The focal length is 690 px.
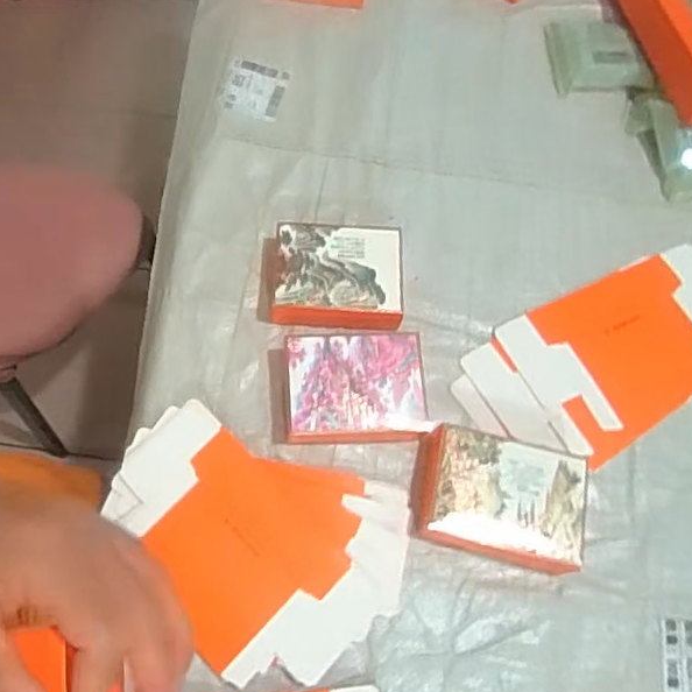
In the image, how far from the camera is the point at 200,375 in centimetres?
70.2

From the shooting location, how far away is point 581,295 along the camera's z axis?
778 mm

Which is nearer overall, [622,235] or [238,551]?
[238,551]

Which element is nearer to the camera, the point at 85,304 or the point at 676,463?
the point at 676,463

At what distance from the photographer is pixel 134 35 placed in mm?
1750

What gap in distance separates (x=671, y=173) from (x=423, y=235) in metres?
0.29

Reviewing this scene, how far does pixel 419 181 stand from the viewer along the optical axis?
0.83 m

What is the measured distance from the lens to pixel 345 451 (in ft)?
2.31

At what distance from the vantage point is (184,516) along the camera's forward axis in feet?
2.10

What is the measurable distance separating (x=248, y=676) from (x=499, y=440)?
30.2cm

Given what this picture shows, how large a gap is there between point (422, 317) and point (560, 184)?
0.792 feet

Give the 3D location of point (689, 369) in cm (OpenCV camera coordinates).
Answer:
(34.1, 1.9, 76.4)

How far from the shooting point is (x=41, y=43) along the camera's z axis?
173.3cm

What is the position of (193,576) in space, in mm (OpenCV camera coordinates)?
(-140, 203, 625)

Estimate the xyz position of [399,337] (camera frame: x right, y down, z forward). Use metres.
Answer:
(0.046, -0.012, 0.693)

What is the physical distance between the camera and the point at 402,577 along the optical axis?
2.162 ft

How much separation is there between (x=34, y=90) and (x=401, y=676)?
1712mm

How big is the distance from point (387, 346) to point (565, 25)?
51.9 cm

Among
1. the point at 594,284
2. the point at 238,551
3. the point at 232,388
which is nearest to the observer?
the point at 238,551

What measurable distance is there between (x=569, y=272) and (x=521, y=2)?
40.0cm

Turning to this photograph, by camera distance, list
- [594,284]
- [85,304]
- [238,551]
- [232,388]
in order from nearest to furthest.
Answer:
[238,551], [232,388], [594,284], [85,304]

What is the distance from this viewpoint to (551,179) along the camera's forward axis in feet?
2.74

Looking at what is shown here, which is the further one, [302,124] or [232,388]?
[302,124]
